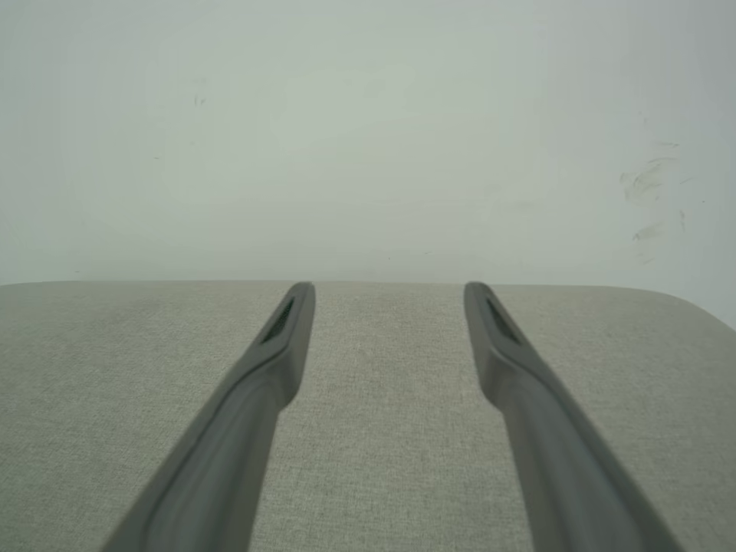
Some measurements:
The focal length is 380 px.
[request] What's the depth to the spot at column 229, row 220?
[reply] Approx. 72.2 centimeters.
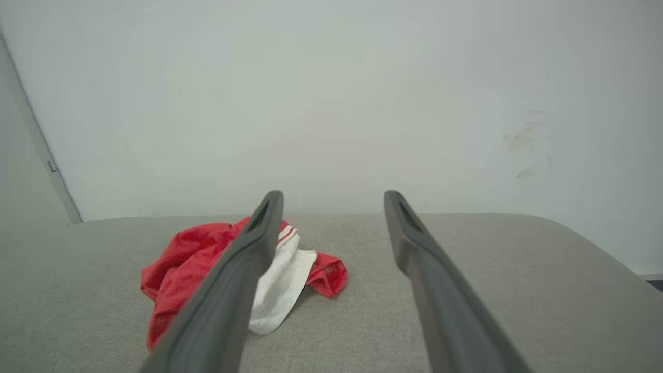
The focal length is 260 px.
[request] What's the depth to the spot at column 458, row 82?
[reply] Approx. 56.9 centimeters.
